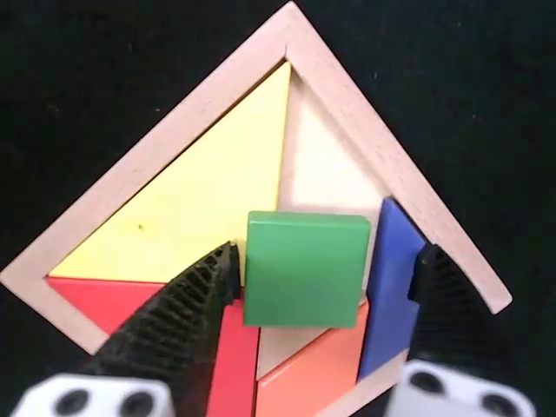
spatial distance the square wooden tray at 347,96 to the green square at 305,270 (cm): 5
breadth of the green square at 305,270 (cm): 4
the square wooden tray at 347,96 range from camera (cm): 12
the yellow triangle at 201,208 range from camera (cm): 13
